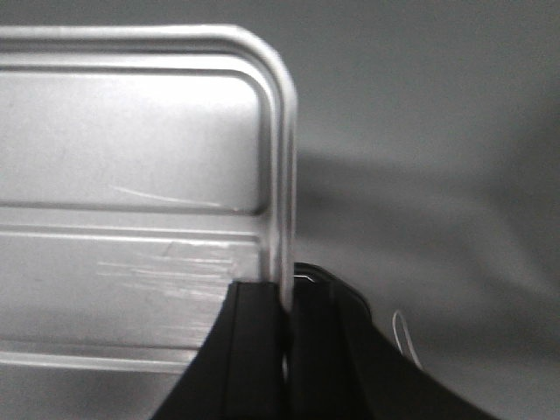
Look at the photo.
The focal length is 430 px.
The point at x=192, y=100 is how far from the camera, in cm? Somewhere near 11.7cm.
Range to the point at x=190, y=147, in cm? 12.0cm, roughly.
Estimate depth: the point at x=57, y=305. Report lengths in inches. Estimated at 5.7in.
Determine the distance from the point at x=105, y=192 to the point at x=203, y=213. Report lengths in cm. ~3.1cm
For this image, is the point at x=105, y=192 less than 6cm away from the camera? No.
